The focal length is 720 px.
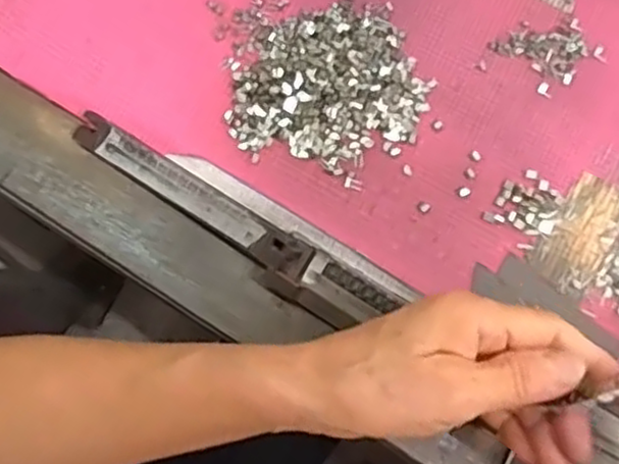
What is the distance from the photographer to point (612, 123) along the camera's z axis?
0.450 m

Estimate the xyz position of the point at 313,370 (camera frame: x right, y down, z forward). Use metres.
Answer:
(0.001, 0.057, 0.317)

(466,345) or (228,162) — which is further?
(228,162)

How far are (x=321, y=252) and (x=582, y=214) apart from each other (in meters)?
0.158

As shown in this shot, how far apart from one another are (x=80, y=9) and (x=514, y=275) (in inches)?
12.16

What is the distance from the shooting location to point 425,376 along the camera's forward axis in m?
0.306

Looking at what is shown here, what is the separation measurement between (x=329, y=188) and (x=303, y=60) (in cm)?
7.9

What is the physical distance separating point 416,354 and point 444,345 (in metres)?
0.013

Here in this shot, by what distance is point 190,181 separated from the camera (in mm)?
414

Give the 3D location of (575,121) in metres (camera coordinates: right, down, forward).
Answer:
(0.163, -0.069, 0.448)

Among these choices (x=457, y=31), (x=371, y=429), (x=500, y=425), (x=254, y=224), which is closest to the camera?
(x=371, y=429)

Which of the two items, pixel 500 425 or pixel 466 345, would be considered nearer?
pixel 466 345

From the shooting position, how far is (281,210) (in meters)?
0.429

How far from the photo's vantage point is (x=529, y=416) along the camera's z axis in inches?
13.89

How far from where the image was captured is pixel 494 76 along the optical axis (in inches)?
17.68

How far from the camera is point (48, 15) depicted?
429 millimetres

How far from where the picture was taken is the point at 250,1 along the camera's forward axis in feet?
1.471

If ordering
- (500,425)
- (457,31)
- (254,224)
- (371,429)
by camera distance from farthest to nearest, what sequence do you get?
1. (457,31)
2. (254,224)
3. (500,425)
4. (371,429)

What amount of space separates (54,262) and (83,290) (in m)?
0.141

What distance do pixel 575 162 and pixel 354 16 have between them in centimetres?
16.2

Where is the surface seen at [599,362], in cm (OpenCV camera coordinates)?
(12.4, 5.4, 32.8)

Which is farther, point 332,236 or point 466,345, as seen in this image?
point 332,236

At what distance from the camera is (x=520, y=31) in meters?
0.456
